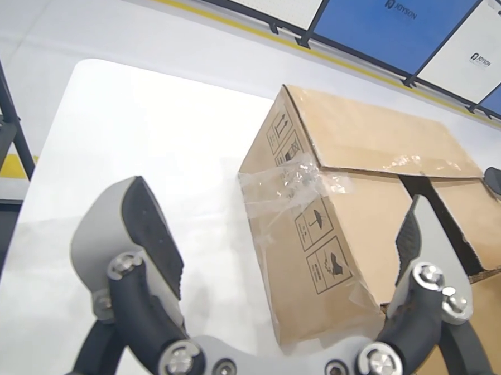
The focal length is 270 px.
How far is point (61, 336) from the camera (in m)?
0.213
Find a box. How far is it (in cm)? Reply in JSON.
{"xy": [331, 171], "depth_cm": 23.7}
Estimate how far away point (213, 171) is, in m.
0.389
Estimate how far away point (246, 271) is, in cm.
32.2
